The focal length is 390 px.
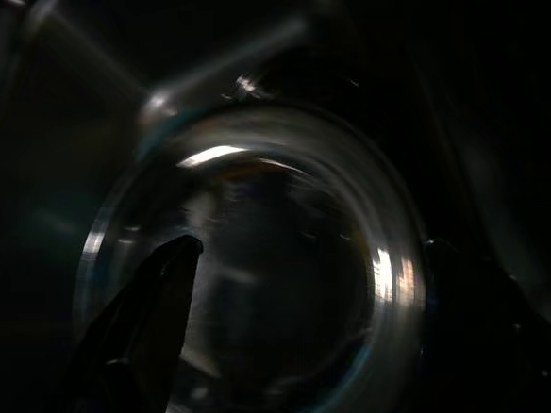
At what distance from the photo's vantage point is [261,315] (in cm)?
12.4

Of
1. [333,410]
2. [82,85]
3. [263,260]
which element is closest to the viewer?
[333,410]

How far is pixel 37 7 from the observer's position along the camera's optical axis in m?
0.417

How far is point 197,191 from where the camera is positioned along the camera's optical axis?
144mm

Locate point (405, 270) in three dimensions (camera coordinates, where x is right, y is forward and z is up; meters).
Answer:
(0.034, 0.100, -0.017)

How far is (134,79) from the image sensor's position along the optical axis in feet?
1.585

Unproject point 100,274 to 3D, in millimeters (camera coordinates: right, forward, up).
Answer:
(-67, 150, -26)

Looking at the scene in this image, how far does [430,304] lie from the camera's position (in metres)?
0.093

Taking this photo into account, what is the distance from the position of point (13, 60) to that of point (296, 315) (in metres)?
0.423

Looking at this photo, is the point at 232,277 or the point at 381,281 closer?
the point at 381,281

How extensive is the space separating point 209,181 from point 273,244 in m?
0.034

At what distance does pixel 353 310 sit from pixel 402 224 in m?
0.029

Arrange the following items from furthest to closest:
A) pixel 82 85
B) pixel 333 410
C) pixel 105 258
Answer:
pixel 82 85, pixel 105 258, pixel 333 410

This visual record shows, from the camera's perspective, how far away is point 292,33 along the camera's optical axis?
45.5 cm

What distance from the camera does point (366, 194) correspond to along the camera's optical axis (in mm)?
111

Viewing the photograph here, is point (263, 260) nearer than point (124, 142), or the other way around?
point (263, 260)

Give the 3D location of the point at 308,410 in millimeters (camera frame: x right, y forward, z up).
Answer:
(9, 107, -57)

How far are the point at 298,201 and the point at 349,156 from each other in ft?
0.075

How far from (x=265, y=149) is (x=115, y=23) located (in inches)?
15.64

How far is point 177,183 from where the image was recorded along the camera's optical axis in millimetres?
150

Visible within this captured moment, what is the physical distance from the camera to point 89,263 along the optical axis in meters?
0.153

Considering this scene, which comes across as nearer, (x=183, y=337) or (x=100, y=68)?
(x=183, y=337)

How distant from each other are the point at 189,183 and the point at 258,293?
0.051 m
